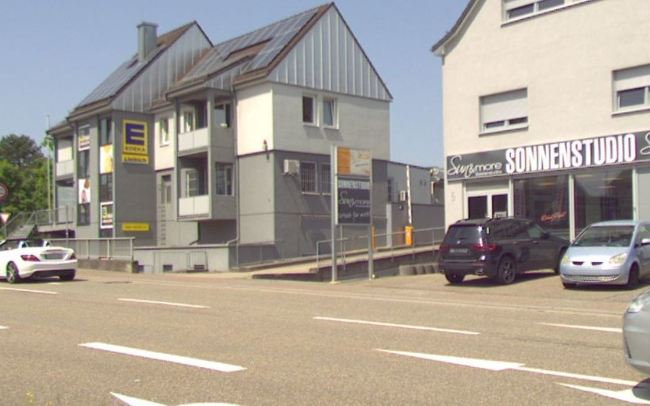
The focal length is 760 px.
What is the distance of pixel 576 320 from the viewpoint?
11536 mm

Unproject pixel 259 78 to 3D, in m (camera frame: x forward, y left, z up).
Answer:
(34.58, 2.92, 5.40)

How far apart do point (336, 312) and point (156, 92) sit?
31959 millimetres

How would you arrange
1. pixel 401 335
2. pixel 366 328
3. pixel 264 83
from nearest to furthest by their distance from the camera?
pixel 401 335 < pixel 366 328 < pixel 264 83

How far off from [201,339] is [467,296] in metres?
8.57

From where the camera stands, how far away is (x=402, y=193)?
45352 millimetres

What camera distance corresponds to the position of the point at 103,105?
136 feet

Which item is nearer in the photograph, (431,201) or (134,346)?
(134,346)

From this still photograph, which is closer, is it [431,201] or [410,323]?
[410,323]

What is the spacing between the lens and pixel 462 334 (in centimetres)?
981

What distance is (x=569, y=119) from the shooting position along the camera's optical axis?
23.1 metres

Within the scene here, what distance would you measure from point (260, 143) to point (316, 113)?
3.17 metres

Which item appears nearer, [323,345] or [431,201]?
[323,345]

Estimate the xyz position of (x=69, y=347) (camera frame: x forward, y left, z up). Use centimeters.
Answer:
(943, 314, -173)

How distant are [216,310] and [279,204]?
68.6 feet

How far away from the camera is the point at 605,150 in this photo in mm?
22228

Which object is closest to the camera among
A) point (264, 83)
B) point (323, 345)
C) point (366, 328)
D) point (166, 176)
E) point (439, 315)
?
point (323, 345)

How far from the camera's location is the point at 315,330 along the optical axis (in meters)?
10.5

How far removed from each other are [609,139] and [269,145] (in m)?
16.5

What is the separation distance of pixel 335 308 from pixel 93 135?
32071 millimetres

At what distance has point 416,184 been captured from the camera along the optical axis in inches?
1880

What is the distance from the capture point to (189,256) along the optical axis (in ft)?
110

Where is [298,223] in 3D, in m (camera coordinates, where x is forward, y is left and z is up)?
(35.19, 1.21, -0.92)
